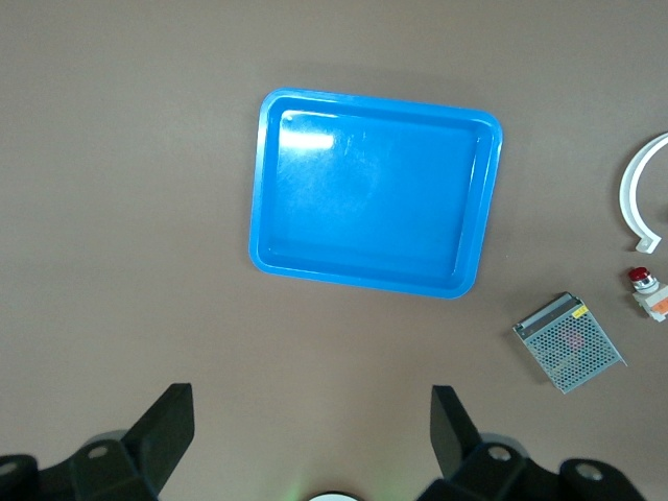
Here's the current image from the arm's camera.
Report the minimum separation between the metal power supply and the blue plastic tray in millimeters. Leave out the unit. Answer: 101
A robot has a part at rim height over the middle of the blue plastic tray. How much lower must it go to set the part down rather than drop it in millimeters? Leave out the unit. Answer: 29
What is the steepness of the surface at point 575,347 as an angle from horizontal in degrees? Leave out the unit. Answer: 6
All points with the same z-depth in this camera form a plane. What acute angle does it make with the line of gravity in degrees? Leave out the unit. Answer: 78
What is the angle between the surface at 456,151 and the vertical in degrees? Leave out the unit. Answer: 89
